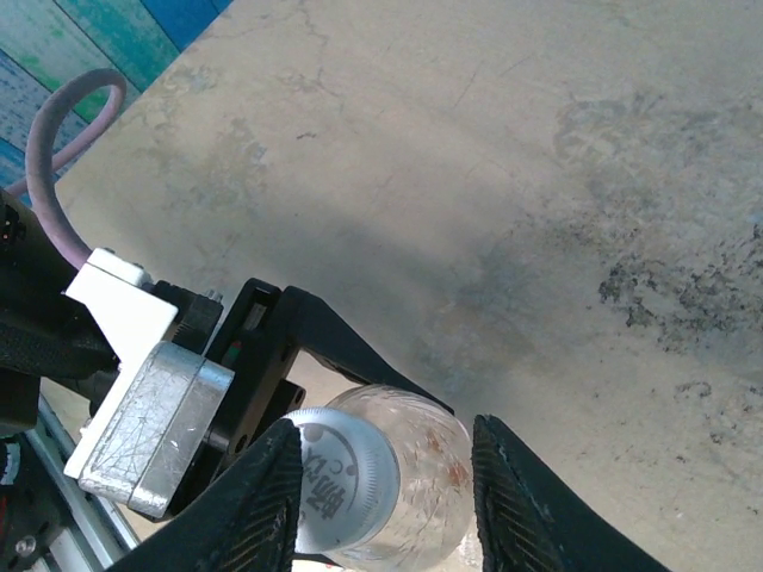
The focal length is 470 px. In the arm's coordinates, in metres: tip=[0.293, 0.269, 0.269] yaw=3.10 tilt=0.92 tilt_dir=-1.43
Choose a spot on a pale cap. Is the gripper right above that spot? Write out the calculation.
Pale cap: at (342, 478)
Spot straight below the gripper: (439, 460)
Error right in the image ≈ -0.015 m
Error up in the image ≈ -0.007 m
Image right, in the arm's axes = (cos(yaw), sin(yaw)) = (cos(3.10), sin(3.10)) = (-0.999, 0.042)
Image up, in the arm's axes = (-sin(yaw), cos(yaw)) = (-0.042, -0.999)
Move = error right × image right + error up × image up = -0.015 × (-0.999, 0.042) + (-0.007) × (-0.042, -0.999) = (0.015, 0.006) m
Target = tip + move = (0.293, 0.269) + (0.015, 0.006) = (0.308, 0.275) m
Length of the move = √(0.015² + 0.006²) = 0.016 m
Lined up (within 0.02 m)? 0.016 < 0.02, so yes
